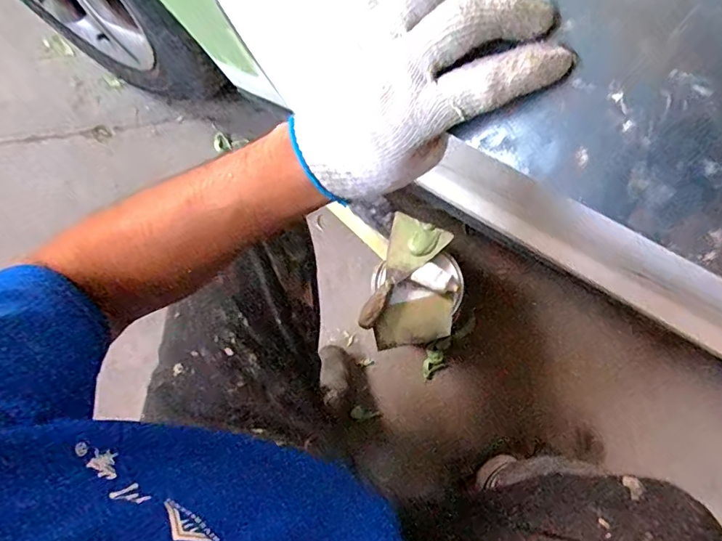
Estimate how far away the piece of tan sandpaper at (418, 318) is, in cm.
74.2
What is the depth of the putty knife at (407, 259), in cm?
75.5
